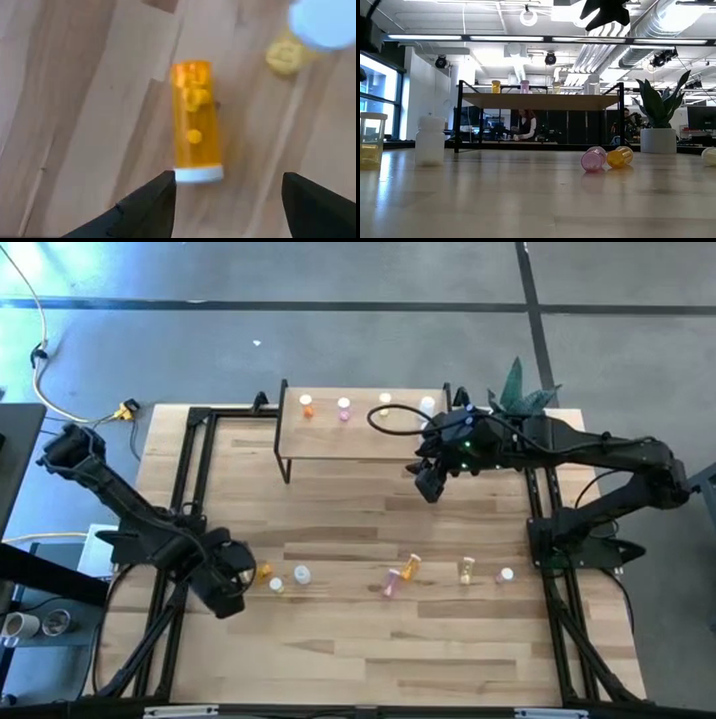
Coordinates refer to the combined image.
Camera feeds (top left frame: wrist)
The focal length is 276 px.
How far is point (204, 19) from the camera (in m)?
0.157
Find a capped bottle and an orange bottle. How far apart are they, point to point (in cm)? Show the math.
Capped bottle: pixel (328, 13), depth ~ 9.9 cm
Orange bottle: pixel (193, 121), depth ~ 14.0 cm
Offset across the image ~ 6.3 cm
Depth offset = 14.0 - 9.9 = 4.1 cm
Straight-line distance = sqrt(offset across the image**2 + depth offset**2) = sqrt(6.3**2 + 4.1**2) = 7.5 cm
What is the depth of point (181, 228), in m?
0.157
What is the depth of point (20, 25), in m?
0.152
